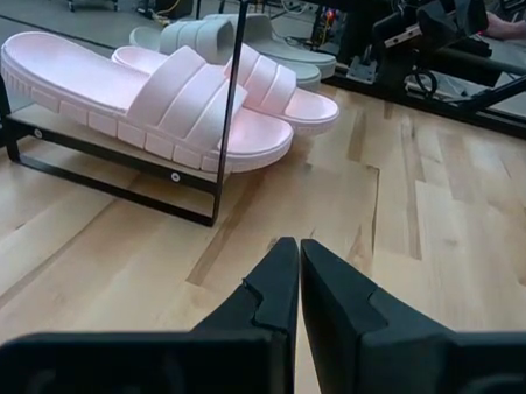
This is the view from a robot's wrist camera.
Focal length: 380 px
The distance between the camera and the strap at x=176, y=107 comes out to 28.0cm.
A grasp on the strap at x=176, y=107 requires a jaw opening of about 6.3cm.
